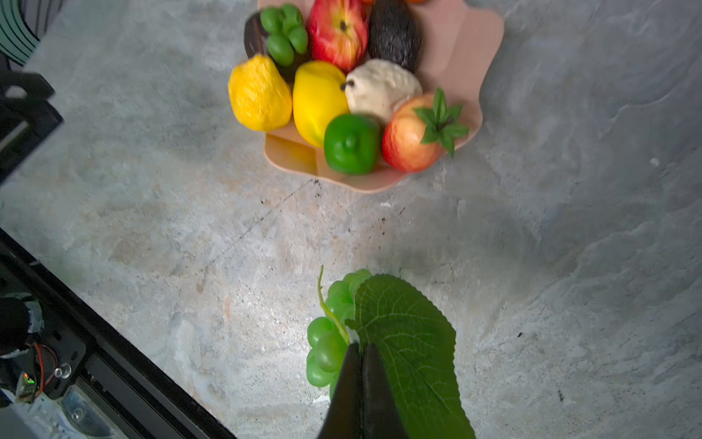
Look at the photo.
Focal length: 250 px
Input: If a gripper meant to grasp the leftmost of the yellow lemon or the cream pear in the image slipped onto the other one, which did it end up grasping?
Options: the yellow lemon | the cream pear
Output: the cream pear
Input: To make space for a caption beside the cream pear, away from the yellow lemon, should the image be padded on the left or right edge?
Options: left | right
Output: right
